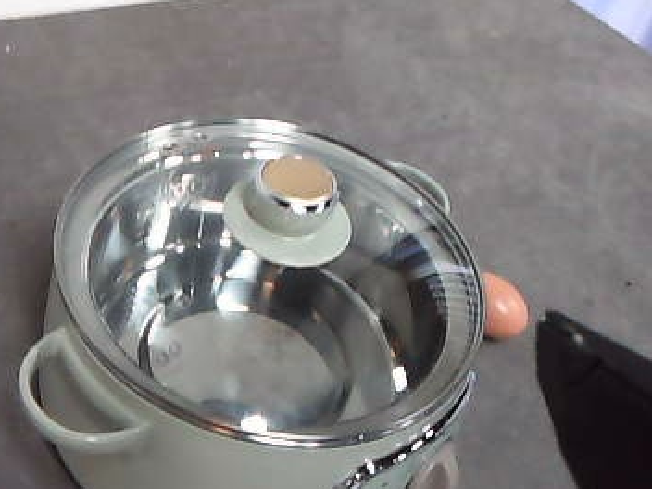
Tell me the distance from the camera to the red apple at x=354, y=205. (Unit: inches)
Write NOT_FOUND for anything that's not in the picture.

NOT_FOUND

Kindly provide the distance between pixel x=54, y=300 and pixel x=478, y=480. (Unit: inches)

11.8 inches

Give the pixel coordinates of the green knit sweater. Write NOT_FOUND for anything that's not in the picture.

NOT_FOUND

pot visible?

Yes

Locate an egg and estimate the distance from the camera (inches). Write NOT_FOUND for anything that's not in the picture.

x=504, y=304, 25.1 inches

